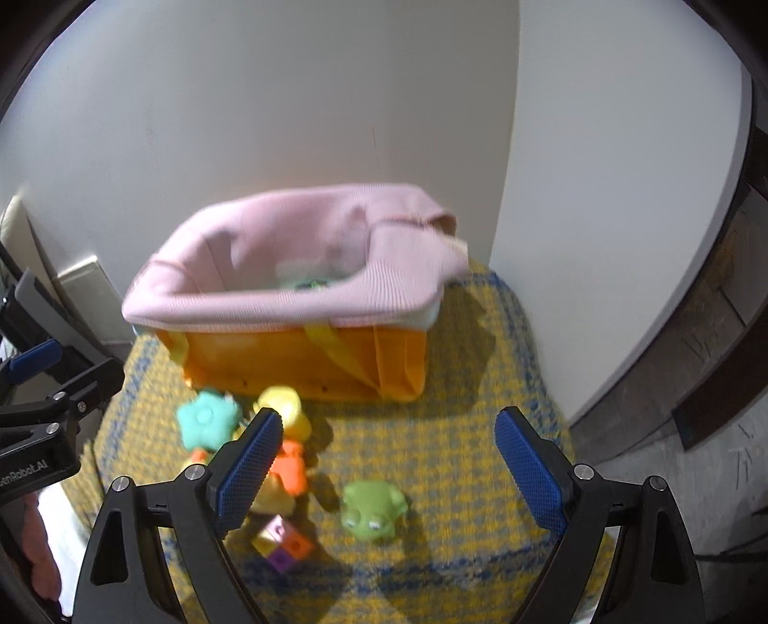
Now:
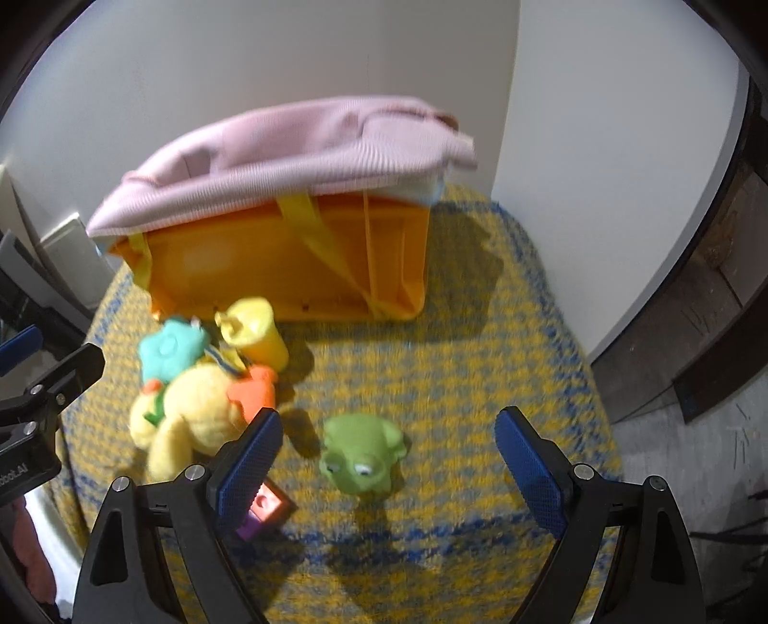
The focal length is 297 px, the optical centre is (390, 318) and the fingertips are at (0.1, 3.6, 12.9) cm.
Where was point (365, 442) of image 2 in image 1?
[375, 500]
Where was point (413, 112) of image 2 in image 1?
[414, 221]
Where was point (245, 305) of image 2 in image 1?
[275, 392]
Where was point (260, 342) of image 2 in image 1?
[291, 426]
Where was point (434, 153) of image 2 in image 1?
[431, 285]
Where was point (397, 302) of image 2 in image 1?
[401, 385]
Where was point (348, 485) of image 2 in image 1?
[362, 534]
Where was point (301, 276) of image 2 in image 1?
[321, 367]
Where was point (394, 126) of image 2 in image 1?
[398, 242]
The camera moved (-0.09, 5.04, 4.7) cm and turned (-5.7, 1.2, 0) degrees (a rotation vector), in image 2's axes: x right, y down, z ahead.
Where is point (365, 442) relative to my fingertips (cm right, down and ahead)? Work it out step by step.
In image 1: (375, 500)
Lens distortion: too large to triangulate
Depth ~ 16.2 cm
Right of the camera ~ -1.4 cm
Down from the camera ~ 7.2 cm
From the fingertips = (right, down, depth) - fingertips = (-1.4, 7.2, 16.2) - (0.1, 3.6, 12.9) = (-1.5, 3.6, 3.3) cm
If I closed now, would that point be between the fingertips? no
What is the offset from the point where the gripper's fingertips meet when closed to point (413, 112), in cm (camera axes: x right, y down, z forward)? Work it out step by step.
In image 1: (414, 221)
Lens distortion: too large to triangulate
Depth ~ 19.2 cm
Right of the camera ~ 1.8 cm
Down from the camera ~ -16.2 cm
From the fingertips = (right, down, depth) - fingertips = (1.8, -16.2, 19.2) - (0.1, 3.6, 12.9) = (1.7, -19.8, 6.3) cm
If I closed now, would that point be between the fingertips? no
